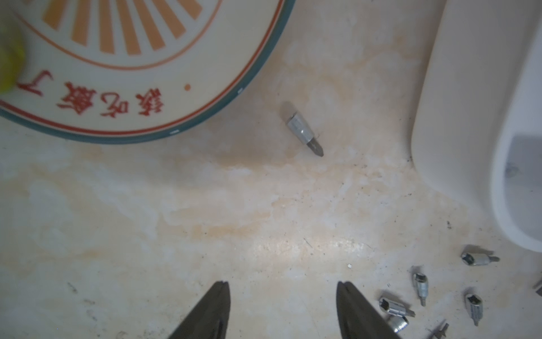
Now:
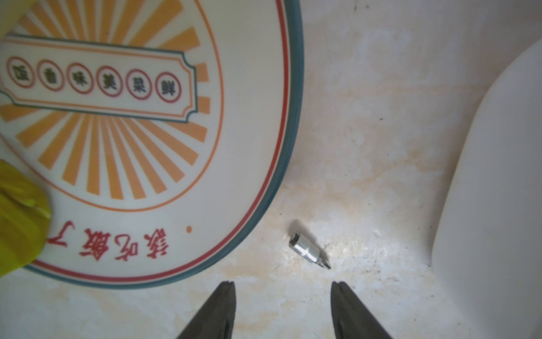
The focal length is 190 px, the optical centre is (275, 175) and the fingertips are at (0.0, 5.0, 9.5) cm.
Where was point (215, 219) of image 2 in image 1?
[217, 76]
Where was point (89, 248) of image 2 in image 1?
[69, 101]
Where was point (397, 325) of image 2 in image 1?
[379, 227]
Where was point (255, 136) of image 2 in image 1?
out of view
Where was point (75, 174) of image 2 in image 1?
[58, 18]
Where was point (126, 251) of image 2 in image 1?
[114, 109]
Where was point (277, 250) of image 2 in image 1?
[272, 136]
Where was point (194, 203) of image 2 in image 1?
[194, 61]
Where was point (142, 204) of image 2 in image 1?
[136, 62]
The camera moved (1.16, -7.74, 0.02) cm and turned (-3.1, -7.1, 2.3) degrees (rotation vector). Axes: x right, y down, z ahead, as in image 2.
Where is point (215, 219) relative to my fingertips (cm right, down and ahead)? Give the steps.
In image 1: (217, 76)
Lens distortion: small
Corrected for the turn = (217, 76) rotated by (3.1, 7.1, -2.3) degrees = (237, 68)
Parallax in y = 68 − 219 = -151 px
Pixels from centre = 68 − 175 = -107 px
Depth = (focal length × move down − pixels from centre × move ahead) ÷ parallax = (190 × (-7.74) − (-107) × 0.02) ÷ (-151) = (-1470.6 − (-2.14)) ÷ (-151) = -1468.46 ÷ (-151) = 9.7 cm
Right of the camera ≈ -3.0 cm
Down from the camera ≈ 2.1 cm
Offset = (right, down, depth) − fingertips = (-3.0, 2.1, 9.7) − (0.0, 5.0, 9.5) = (-3.0, -2.9, 0.2) cm
Would closing now pinch that exact spot? no
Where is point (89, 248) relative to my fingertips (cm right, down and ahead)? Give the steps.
In image 1: (69, 101)
Lens distortion: small
Corrected for the turn = (69, 101) rotated by (3.1, 7.1, -2.3) degrees = (108, 105)
Parallax in y = 105 − 248 = -143 px
Pixels from centre = 105 − 175 = -70 px
Depth = (focal length × move down − pixels from centre × move ahead) ÷ parallax = (190 × (-7.74) − (-70) × 0.02) ÷ (-143) = (-1470.6 − (-1.4)) ÷ (-143) = -1469.2 ÷ (-143) = 10.3 cm
Right of the camera ≈ -10.2 cm
Down from the camera ≈ 3.7 cm
Offset = (right, down, depth) − fingertips = (-10.2, 3.7, 10.3) − (0.0, 5.0, 9.5) = (-10.2, -1.3, 0.8) cm
Would closing now pinch that exact spot? no
